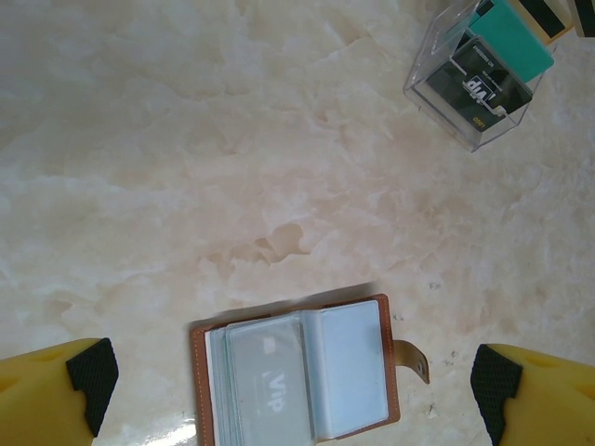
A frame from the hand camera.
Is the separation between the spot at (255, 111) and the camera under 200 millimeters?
No.
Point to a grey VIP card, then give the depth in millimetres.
(265, 376), 251 millimeters
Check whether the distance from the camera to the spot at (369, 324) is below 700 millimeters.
Yes.
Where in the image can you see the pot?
Not in view.
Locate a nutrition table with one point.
No nutrition table in view.
